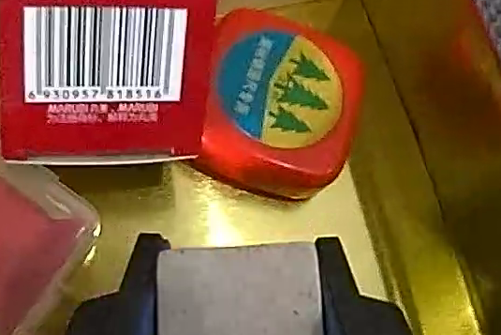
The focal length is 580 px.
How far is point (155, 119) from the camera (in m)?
0.118
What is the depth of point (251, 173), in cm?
14.8
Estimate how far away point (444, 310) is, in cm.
15.2
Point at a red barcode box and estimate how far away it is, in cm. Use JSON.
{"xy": [103, 31], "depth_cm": 10.9}
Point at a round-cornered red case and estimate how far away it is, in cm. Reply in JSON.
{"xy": [285, 86], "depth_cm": 15.3}
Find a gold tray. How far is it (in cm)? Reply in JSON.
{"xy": [441, 209], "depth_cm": 16.2}
